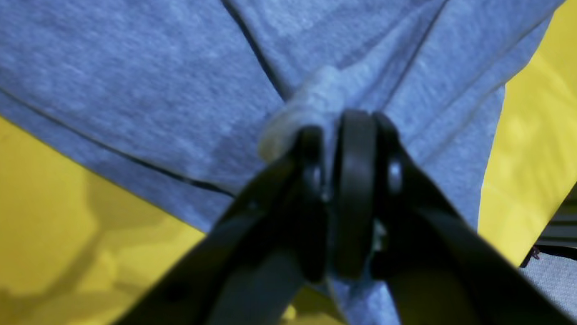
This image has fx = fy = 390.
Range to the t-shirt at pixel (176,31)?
229 mm.

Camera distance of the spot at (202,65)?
228 mm.

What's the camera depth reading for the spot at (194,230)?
215 mm.

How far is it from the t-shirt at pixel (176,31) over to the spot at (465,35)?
168 mm.

